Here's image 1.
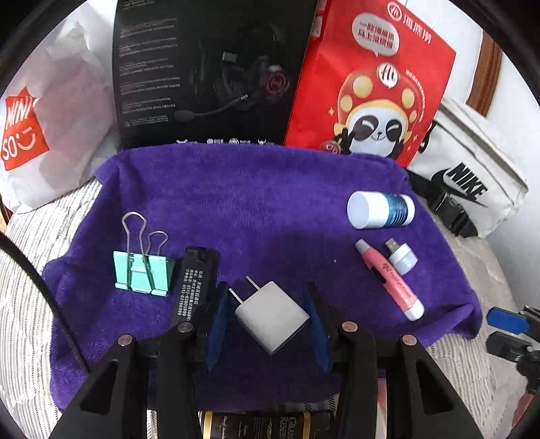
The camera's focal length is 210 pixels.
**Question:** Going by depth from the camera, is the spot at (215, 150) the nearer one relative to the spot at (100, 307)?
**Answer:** no

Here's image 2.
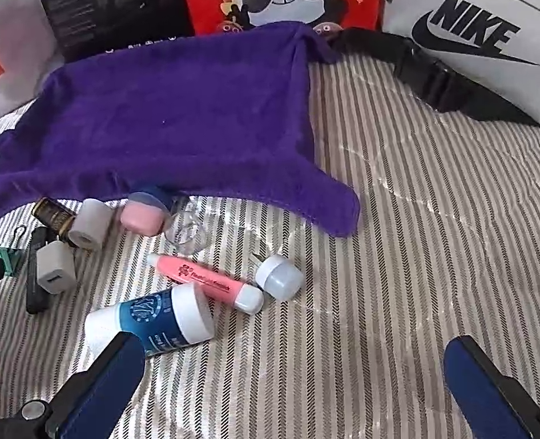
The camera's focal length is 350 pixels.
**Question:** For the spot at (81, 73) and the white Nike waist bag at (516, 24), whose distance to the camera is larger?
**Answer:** The more distant is the spot at (81, 73).

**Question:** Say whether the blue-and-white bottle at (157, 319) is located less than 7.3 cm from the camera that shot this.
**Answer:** no

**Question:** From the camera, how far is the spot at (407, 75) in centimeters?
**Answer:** Somewhere near 31.5 cm.

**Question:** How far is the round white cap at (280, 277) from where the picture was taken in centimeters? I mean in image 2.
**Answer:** Around 20.3 cm.

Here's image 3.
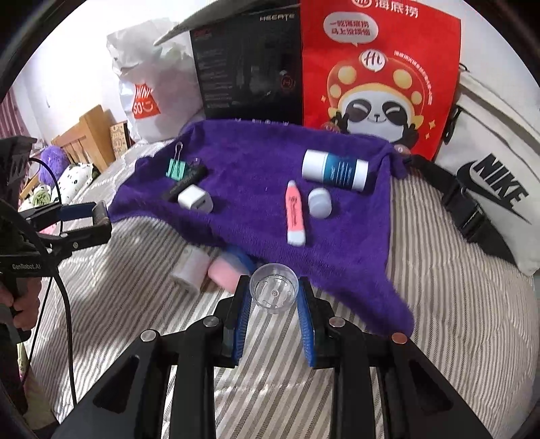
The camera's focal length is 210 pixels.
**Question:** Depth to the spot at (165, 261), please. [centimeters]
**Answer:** Its depth is about 19.4 cm.

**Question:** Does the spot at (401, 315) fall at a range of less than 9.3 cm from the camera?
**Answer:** no

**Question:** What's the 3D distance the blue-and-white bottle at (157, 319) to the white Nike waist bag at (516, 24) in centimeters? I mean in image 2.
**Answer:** They're about 38.0 cm apart.

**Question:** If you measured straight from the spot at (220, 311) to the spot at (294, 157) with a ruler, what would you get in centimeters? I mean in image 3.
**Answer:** I'd say 24.4 cm.

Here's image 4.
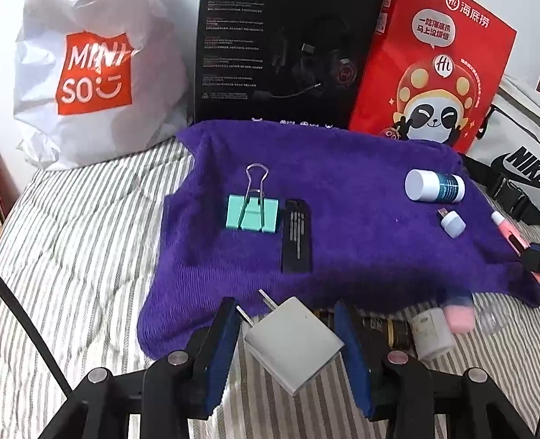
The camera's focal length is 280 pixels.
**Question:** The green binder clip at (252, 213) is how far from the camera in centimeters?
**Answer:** 22.7 cm.

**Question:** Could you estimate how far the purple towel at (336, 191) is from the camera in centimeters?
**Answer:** 28.1 cm from the camera.

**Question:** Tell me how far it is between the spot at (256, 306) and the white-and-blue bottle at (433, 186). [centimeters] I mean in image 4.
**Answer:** 23.2 cm or so.

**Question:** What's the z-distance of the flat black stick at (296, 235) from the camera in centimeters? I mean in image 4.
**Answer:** Depth: 21.6 cm.

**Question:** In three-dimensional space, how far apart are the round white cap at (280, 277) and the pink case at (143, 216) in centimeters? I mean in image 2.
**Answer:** About 11.5 cm.

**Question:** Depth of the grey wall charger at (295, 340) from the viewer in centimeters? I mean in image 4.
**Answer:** Roughly 9.5 cm.

